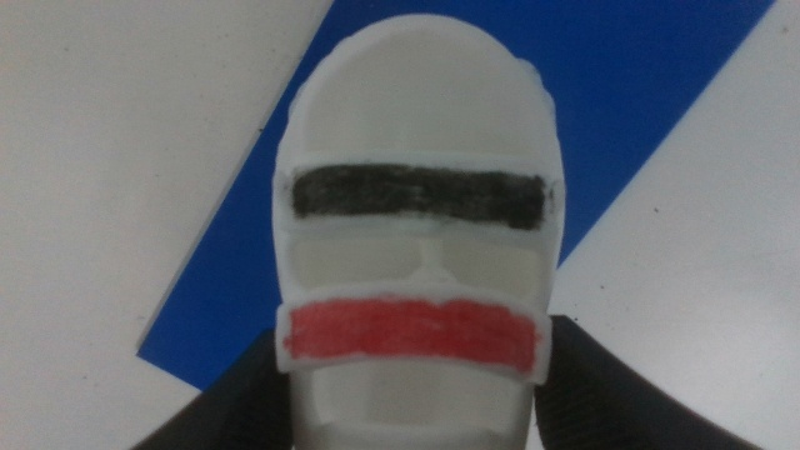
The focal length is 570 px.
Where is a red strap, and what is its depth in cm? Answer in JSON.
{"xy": [413, 331], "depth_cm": 8.7}
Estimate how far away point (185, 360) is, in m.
0.198
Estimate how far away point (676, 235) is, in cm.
18.0
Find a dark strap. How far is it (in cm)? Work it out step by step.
Position in the image: (419, 198)
Edges: (293, 188), (543, 201)
Size in pixels = √((543 - 293)² + (201 - 188)²) = 250 px
Actual size ≈ 4.3 cm
Distance = focal length × actual size / size in pixels = 570 × 4.3 / 250 = 9.8 cm
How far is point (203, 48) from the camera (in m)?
0.172
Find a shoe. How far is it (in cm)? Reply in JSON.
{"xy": [419, 238], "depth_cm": 9.0}
